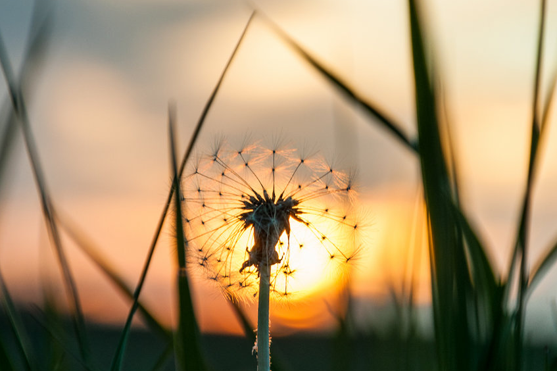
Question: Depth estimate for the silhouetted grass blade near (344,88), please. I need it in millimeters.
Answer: 203 millimetres

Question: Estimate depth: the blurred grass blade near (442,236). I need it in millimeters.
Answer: 186 millimetres

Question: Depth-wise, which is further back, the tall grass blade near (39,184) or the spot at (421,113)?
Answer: the tall grass blade near (39,184)

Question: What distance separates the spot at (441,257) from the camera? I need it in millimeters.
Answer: 187 millimetres

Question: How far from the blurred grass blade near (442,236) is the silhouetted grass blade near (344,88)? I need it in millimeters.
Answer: 45 millimetres

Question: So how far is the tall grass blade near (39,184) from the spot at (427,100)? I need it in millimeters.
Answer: 109 millimetres

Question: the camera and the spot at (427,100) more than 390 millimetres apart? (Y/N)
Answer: N

